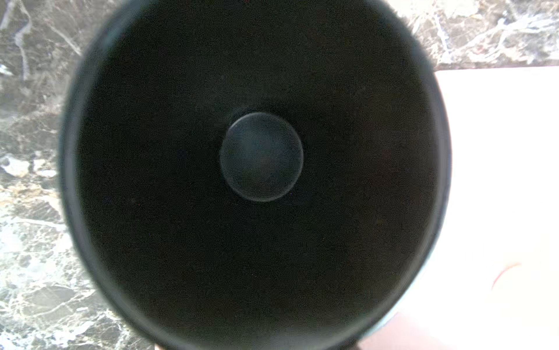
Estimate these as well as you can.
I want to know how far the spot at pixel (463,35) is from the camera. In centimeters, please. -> 14.8 cm
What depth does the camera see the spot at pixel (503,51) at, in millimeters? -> 153 mm
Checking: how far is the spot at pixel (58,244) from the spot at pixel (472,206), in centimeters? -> 32.7 cm
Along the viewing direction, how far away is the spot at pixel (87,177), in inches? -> 1.9 in
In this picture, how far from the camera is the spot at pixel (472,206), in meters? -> 0.167 m
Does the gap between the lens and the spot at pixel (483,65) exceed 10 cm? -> yes
